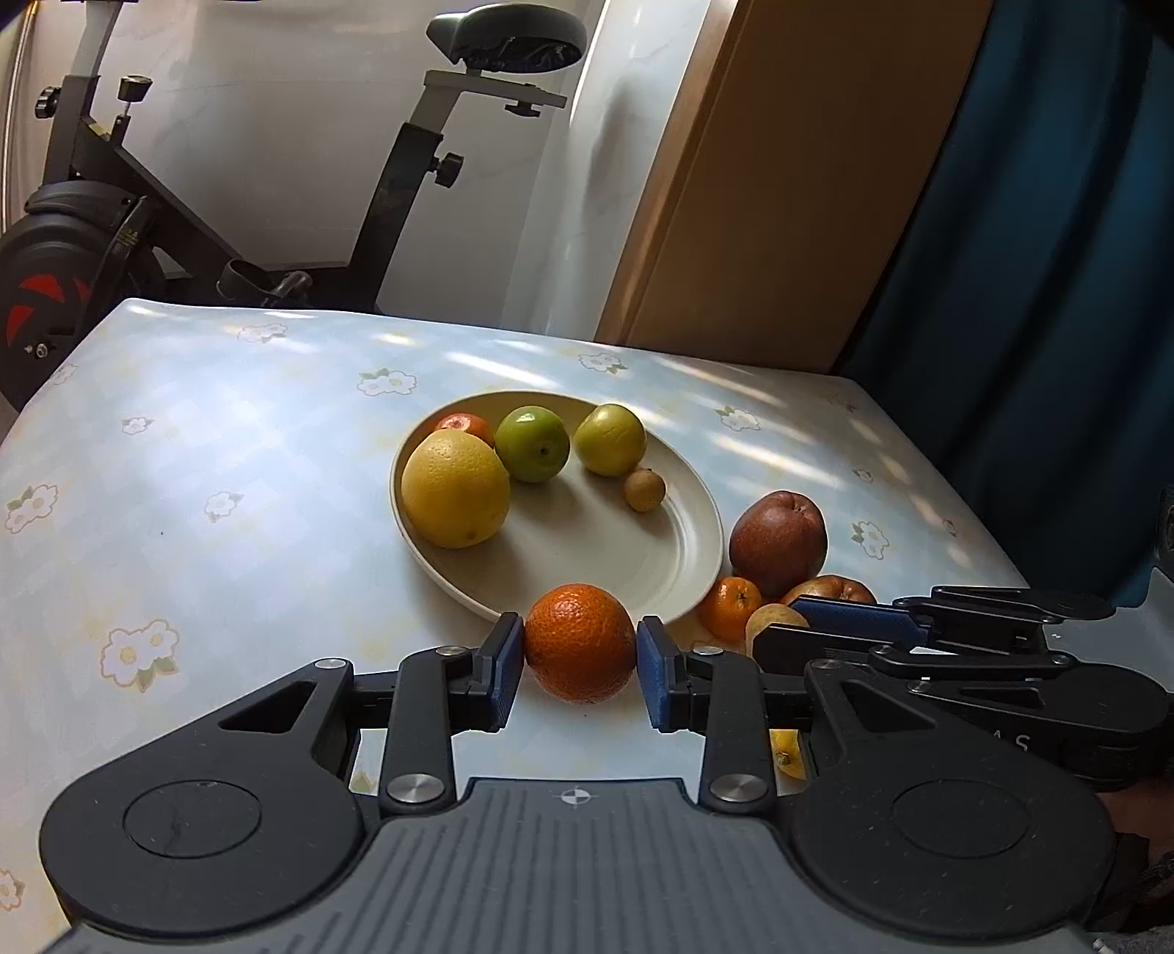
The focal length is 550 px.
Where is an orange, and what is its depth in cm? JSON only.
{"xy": [580, 643], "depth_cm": 14.7}
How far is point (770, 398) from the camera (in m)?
0.547
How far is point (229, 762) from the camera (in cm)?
5.6
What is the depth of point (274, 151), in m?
0.762
